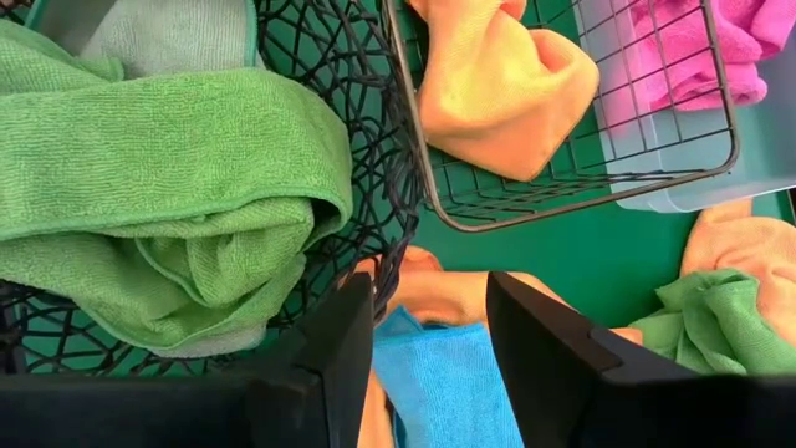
* **the blue towel at (434, 381) left-right offset relative to the gripper (cm):** right: 1.7
* **Wrist image vertical direction from the gripper axis for the blue towel at (434, 381):** down
